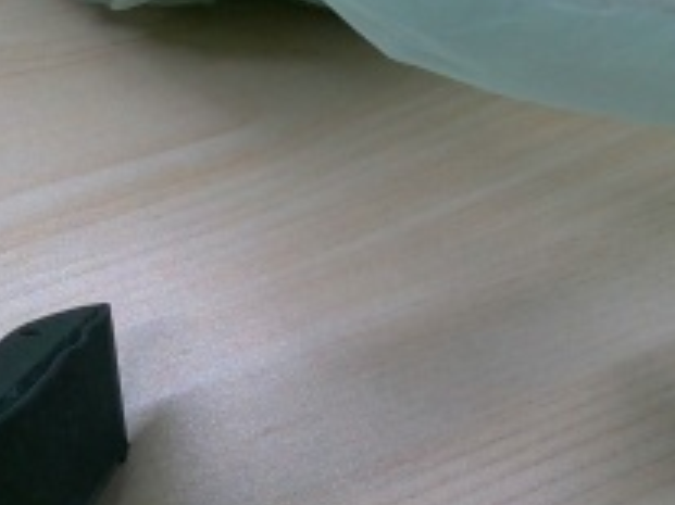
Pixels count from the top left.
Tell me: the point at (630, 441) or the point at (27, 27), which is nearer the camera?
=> the point at (630, 441)
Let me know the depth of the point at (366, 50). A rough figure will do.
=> 14 cm
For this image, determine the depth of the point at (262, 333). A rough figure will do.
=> 11 cm
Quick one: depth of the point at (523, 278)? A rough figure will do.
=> 12 cm
